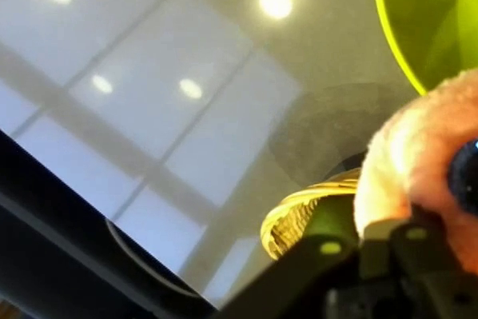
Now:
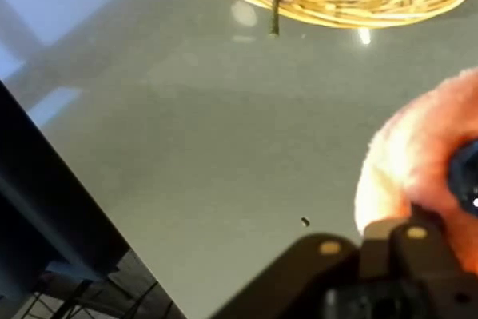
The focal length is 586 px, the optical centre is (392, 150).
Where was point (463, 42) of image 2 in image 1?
out of view
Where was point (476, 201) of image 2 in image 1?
moved
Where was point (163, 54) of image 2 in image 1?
hidden
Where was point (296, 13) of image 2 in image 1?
hidden
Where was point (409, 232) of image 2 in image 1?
on the gripper
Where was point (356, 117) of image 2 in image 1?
out of view
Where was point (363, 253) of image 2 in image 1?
on the gripper
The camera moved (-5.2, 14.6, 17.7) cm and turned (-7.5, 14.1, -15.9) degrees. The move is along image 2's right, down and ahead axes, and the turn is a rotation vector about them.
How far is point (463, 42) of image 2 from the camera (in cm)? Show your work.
Same point in image 1: out of view, so can't triangulate
Estimated depth ≈ 36.9 cm
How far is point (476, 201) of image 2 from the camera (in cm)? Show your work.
Same point in image 1: it moved, so can't triangulate
Estimated depth ≈ 14.0 cm
